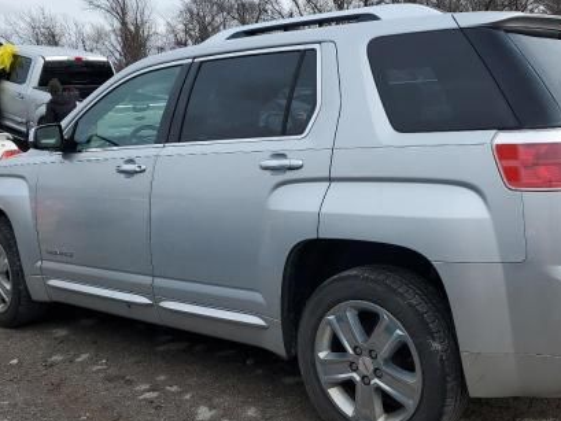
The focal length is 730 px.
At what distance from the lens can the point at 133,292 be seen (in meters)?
4.08

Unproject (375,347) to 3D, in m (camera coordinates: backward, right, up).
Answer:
(-2.98, 0.39, -0.56)

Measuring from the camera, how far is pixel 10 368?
14.5 feet

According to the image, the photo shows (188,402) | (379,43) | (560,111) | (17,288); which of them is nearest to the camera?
(560,111)

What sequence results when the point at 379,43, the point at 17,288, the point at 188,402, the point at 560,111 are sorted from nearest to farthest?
the point at 560,111, the point at 379,43, the point at 188,402, the point at 17,288

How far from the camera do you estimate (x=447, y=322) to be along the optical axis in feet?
9.29

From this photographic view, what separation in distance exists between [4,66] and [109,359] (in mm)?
11632

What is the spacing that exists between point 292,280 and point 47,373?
1809 millimetres

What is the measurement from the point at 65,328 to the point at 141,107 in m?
1.78

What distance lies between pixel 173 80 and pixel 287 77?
0.85m

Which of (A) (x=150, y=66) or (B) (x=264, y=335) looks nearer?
(B) (x=264, y=335)

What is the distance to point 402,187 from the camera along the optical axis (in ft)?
9.31

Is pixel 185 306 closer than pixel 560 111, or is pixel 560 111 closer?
pixel 560 111

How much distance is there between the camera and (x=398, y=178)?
285 centimetres

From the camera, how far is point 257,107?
3.56m

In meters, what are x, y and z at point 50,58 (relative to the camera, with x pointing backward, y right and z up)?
(-13.86, -4.25, 2.82)

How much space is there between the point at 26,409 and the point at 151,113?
1685mm

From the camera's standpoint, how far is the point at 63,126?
4591 mm

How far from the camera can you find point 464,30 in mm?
2878

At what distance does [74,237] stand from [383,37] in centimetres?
228

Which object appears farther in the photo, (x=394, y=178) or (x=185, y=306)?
(x=185, y=306)

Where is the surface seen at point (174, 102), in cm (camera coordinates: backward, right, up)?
(-398, -56, 58)

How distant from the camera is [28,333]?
200 inches
